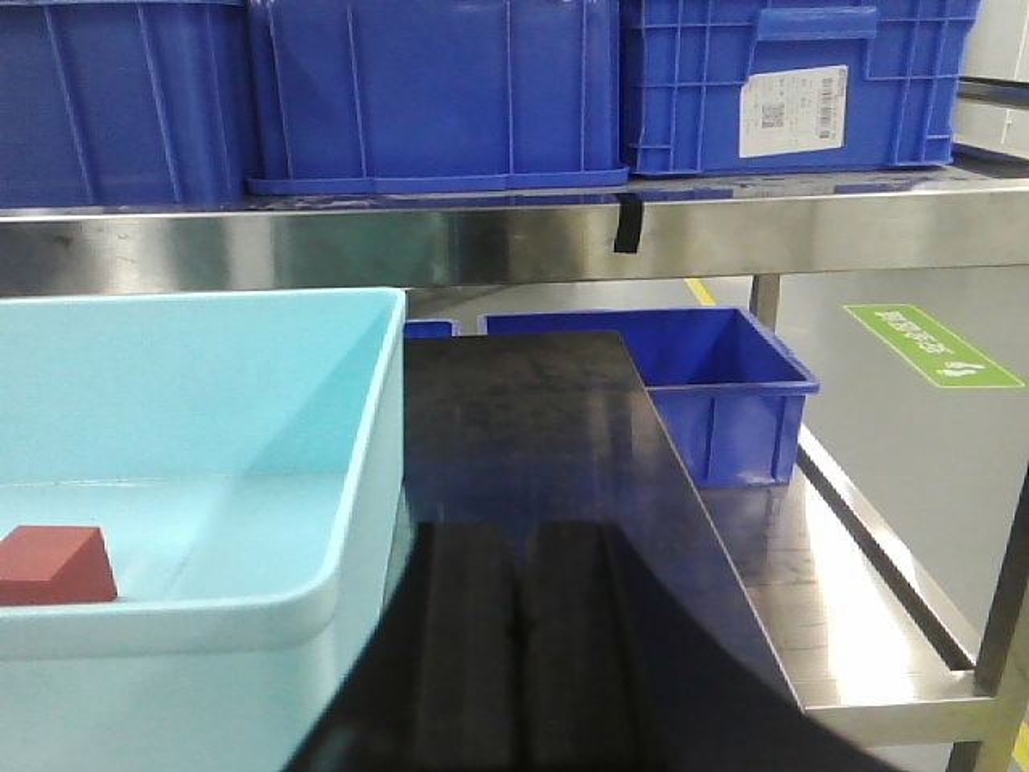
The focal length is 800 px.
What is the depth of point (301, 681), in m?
0.197
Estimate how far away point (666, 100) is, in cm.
73.4
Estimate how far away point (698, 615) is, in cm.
34.1
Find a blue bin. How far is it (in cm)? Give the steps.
Location: (859, 95)
Opposite edges: (623, 87), (955, 87)
Size in pixels = 955 - 623 = 332 px
Actual size ~ 30.4 cm
Depth = focal length * actual size / size in pixels = 800 * 30.4 / 332 = 73.3 cm
